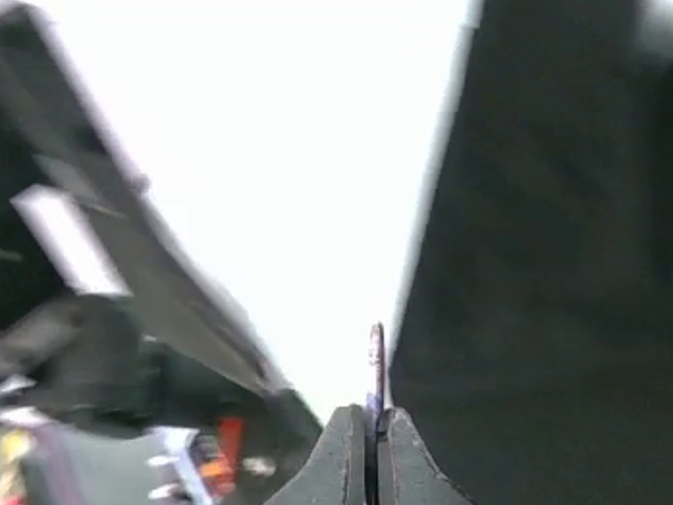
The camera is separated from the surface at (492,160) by 42.4 cm.
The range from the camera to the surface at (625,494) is 31.7 cm.
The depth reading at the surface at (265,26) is 69.1 cm.
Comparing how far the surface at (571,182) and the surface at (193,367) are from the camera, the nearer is the surface at (571,182).
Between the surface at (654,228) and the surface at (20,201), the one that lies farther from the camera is the surface at (654,228).
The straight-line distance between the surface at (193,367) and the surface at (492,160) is 25.7 cm.
